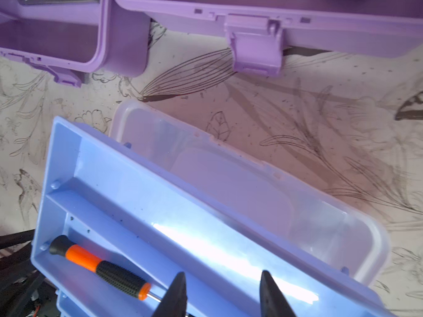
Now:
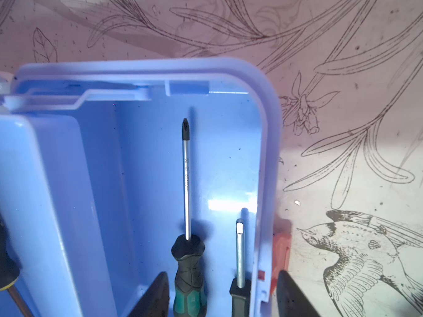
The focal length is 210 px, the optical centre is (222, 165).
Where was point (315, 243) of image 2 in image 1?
out of view
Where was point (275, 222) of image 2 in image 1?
out of view
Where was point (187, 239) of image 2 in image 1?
hidden
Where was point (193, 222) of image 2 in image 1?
hidden
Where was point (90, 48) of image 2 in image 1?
[262, 146]
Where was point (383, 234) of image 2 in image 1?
out of view
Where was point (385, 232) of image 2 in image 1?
out of view
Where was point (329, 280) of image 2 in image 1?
out of view
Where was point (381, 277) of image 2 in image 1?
out of view
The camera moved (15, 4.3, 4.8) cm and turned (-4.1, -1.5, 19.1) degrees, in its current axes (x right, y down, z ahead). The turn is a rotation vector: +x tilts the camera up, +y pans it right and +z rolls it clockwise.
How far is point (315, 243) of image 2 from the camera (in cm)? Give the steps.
Match in image 1: out of view, so can't triangulate
Depth by eye: about 17.0 cm
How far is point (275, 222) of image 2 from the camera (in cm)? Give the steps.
Match in image 1: out of view, so can't triangulate
Depth by eye: about 17.5 cm
